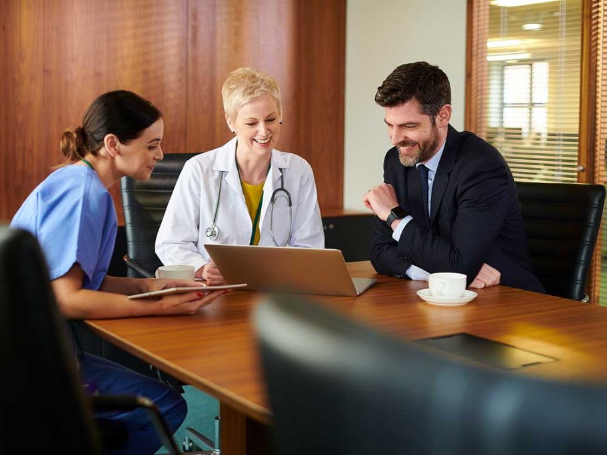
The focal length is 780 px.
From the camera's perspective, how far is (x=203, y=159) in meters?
2.92

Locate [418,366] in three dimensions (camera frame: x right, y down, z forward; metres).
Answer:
(0.08, 0.09, 0.53)

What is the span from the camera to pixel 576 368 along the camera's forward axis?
149 cm

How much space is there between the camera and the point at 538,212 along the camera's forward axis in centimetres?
282

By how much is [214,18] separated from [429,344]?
3711 millimetres

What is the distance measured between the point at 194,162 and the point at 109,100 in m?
0.77

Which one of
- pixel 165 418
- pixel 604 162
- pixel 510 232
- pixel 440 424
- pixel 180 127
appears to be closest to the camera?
pixel 440 424

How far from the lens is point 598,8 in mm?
4067

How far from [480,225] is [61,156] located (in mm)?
2798

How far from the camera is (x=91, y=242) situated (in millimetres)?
1869

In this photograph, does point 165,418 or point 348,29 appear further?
point 348,29

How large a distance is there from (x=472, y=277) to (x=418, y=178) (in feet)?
1.46

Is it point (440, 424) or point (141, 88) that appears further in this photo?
point (141, 88)

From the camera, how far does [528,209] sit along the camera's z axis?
9.36ft

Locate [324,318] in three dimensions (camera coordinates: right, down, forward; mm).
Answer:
(16, 69, 600)

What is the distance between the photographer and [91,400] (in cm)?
146

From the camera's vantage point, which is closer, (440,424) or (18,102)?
(440,424)

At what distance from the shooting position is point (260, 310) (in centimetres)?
64

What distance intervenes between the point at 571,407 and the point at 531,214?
2.47 m

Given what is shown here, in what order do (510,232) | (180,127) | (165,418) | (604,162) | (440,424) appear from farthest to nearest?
(180,127) → (604,162) → (510,232) → (165,418) → (440,424)

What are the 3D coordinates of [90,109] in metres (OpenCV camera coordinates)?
(-0.58, -0.32, 2.15)

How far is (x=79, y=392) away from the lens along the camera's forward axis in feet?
3.59

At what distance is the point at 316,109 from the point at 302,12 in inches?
25.5
